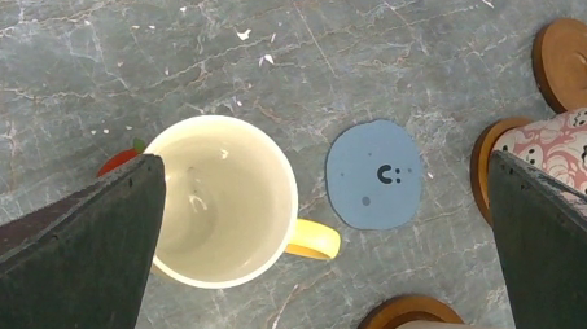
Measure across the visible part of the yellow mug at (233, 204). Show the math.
True size ≈ 8.0 cm
Endpoints: (208, 116), (254, 278)
Size in pixels = √((254 − 208)² + (278 − 116)²) = 168 px
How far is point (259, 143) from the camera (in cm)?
28.1
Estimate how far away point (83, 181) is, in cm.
33.5
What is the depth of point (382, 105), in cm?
44.6
